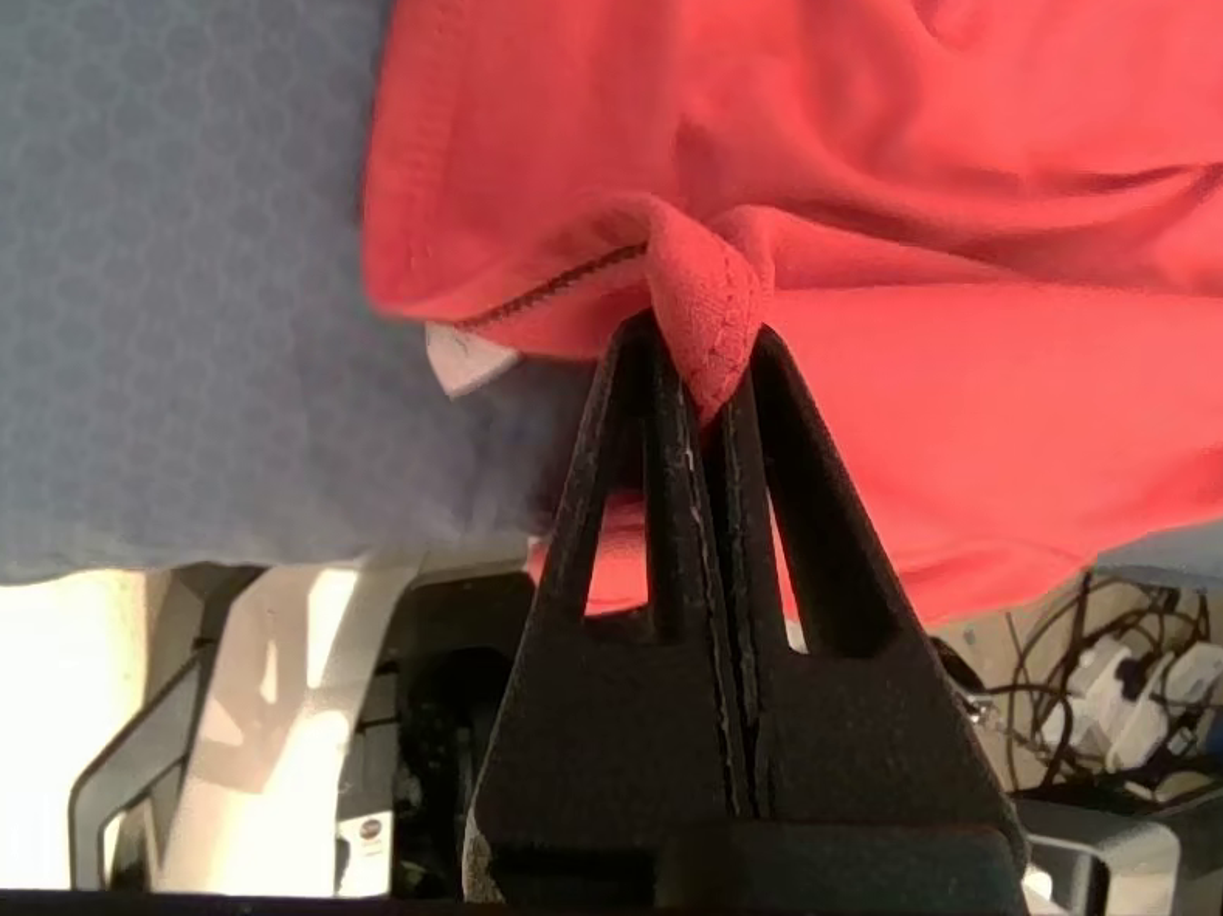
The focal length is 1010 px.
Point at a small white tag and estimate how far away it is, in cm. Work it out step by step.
Position in the image: (468, 360)
Opposite edges: (428, 360), (518, 360)
Span in pixels = 518 - 428 = 90 px
Real span: about 1.8 cm
Depth = focal length * real span / span in pixels = 1010 * 1.8 / 90 = 20.2 cm
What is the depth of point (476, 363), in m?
0.193
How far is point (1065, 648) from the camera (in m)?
1.224
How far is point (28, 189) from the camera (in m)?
0.158
